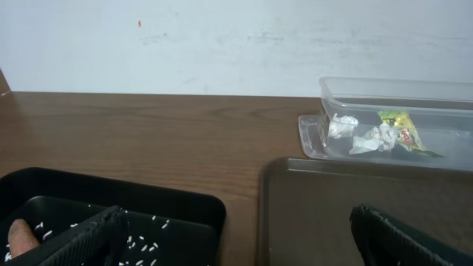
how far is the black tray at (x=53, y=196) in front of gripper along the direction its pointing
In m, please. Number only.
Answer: 0.167
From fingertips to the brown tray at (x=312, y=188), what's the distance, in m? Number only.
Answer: 0.270
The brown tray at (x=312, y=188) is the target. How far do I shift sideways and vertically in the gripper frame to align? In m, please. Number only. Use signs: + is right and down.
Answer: (0.106, 0.148)
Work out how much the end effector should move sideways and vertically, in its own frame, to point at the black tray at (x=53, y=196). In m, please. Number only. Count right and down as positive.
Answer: (-0.238, 0.136)
